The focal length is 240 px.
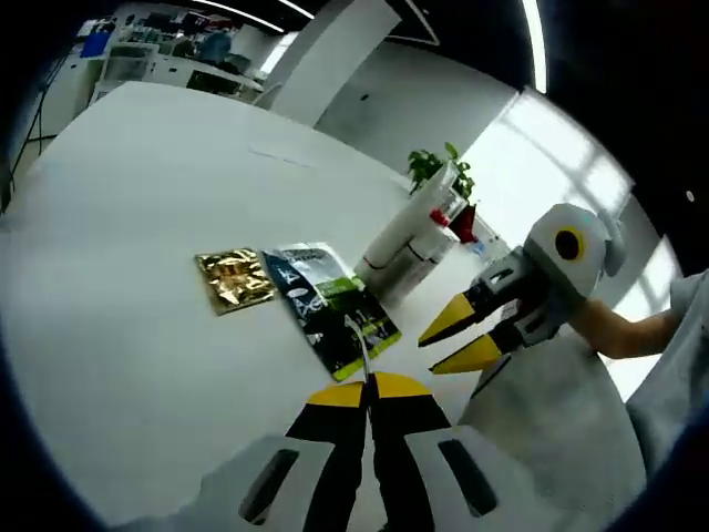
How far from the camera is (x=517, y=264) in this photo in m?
0.170

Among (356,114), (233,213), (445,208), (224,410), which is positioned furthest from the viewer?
(356,114)

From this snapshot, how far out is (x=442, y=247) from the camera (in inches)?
10.88

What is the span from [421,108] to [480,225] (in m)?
1.659

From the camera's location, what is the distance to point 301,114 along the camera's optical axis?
2480 millimetres

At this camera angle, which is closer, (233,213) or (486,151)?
(233,213)

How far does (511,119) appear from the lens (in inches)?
73.40

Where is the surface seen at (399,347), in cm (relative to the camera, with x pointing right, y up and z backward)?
(4.7, -9.6, -25.9)

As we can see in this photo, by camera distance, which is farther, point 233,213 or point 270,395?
point 233,213

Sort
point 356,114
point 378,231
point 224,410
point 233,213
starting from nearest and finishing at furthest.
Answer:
1. point 224,410
2. point 233,213
3. point 378,231
4. point 356,114

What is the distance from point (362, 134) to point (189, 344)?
3352 mm

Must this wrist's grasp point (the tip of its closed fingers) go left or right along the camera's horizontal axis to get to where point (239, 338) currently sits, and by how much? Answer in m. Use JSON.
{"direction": "left", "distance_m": 0.088}

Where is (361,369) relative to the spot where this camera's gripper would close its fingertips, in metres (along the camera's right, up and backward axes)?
(0.005, -0.047, -0.079)

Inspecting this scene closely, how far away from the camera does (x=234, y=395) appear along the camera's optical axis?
0.398 feet

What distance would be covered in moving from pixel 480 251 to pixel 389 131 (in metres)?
2.222

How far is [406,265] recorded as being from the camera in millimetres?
272

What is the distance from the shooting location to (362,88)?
109.20 inches

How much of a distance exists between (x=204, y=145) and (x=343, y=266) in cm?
33.5

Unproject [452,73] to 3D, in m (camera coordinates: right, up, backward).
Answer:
(1.220, 2.500, -2.109)

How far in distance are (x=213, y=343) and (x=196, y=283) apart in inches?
2.15

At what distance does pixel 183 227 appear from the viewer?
0.601ft

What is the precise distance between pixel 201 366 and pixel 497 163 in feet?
9.200

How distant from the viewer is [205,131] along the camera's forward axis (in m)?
0.350

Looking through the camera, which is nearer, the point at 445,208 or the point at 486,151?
the point at 445,208

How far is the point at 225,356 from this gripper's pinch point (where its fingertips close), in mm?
94

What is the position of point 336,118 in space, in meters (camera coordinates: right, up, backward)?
(-0.350, 2.249, -3.068)

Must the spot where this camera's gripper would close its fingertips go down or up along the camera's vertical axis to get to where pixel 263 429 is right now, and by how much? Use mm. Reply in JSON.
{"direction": "down", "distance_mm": 56}
